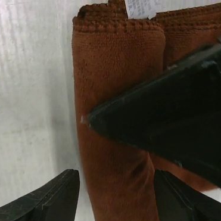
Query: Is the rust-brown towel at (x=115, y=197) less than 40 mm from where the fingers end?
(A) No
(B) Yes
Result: B
